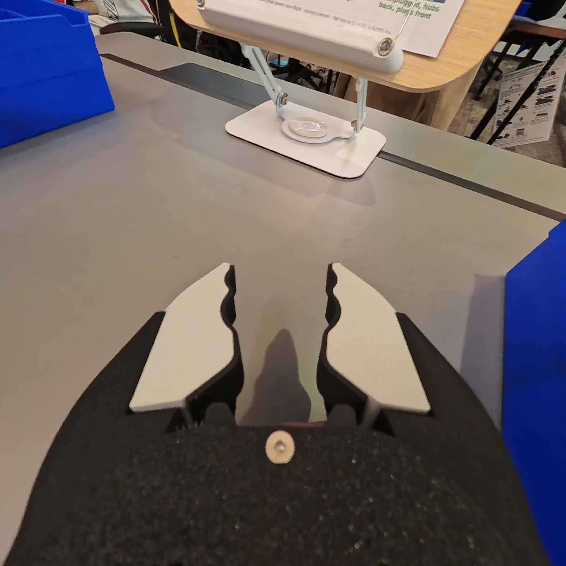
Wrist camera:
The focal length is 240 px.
Input: how far away is point (98, 111) from the camera in this shot
Output: About 14.0 inches.
Input: how far between point (111, 241) and point (0, 256)
Output: About 3.3 inches.
Input: Q: distance between point (98, 111) and point (350, 77)?
Output: About 54.5 inches.
Input: What's the range from the camera to point (350, 77)?
Output: About 49.6 inches.
Input: Check: point (111, 241) nearer than 15 inches to camera? Yes or no?
Output: Yes.
